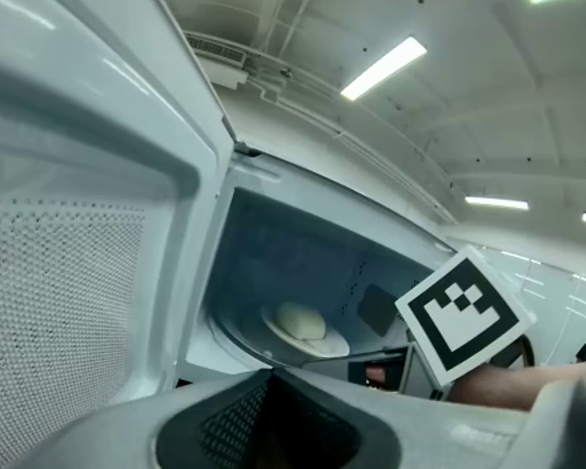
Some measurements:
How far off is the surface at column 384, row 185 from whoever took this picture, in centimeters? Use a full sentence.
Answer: From the viewpoint of this photo, the surface at column 384, row 185 is 392.9 centimeters away.
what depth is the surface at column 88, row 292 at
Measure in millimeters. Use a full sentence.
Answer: The surface at column 88, row 292 sits 55 millimeters from the camera.
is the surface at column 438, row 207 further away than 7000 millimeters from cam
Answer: No
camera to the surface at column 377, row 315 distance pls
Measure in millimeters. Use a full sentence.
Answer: The z-distance from the camera to the surface at column 377, row 315 is 332 millimeters.
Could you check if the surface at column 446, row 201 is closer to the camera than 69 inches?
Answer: No
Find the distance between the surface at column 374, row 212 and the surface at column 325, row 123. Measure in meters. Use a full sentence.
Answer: The 3D distance between the surface at column 374, row 212 and the surface at column 325, row 123 comes to 3.538 meters.
